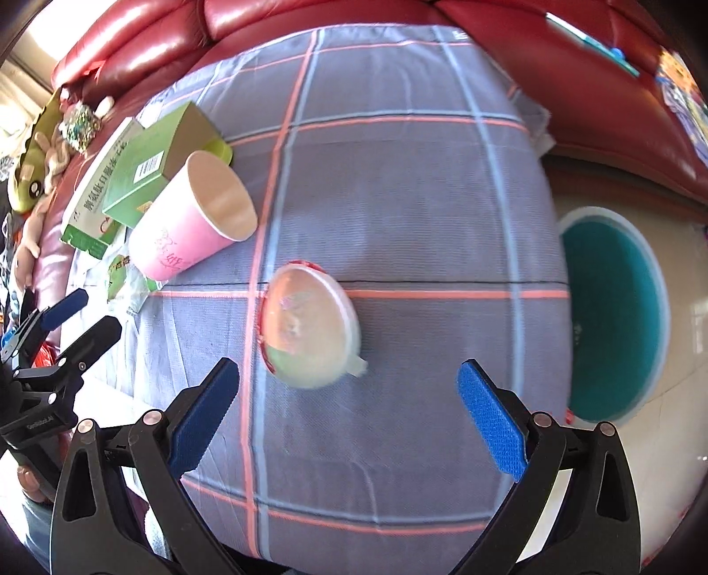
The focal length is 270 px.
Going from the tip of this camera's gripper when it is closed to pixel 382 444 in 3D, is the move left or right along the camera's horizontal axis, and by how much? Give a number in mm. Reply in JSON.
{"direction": "right", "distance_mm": 21}

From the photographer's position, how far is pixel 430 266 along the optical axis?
0.162 meters

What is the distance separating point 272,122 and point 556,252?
267mm

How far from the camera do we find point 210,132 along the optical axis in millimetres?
204

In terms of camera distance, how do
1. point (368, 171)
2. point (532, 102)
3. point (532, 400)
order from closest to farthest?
1. point (532, 400)
2. point (368, 171)
3. point (532, 102)

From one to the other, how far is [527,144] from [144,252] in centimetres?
31.1

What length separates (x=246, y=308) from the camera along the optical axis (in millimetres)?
180

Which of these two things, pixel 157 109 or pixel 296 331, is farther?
pixel 157 109

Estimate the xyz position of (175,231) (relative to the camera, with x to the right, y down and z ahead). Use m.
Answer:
(-0.106, -0.035, 0.143)

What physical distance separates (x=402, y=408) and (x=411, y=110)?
23.1cm

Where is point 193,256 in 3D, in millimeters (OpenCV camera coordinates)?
(-103, -21, 163)

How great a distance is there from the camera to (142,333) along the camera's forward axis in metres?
0.196

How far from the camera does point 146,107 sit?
1.048ft

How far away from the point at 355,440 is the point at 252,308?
110 mm

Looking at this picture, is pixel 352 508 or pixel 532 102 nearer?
pixel 352 508

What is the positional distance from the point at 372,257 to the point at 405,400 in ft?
0.296

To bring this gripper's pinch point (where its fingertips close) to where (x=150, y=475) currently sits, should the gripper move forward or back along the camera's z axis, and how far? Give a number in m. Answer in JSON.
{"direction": "back", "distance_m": 0.089}

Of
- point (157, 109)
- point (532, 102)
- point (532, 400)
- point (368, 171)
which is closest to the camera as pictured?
point (532, 400)

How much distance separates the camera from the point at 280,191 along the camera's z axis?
19.8 cm

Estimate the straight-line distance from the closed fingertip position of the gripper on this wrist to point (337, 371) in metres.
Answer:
0.010

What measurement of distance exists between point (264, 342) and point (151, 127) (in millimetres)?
241

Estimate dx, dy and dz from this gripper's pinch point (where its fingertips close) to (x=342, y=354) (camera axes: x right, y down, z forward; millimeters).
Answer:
(-2, -1, 10)

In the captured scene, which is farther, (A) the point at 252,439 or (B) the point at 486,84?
(B) the point at 486,84

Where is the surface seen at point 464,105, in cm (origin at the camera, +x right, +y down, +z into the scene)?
(10.8, -16.4, 18.7)

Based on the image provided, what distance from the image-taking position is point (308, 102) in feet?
0.728

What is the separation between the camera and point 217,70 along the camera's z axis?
0.291 meters

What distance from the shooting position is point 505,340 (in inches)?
5.59
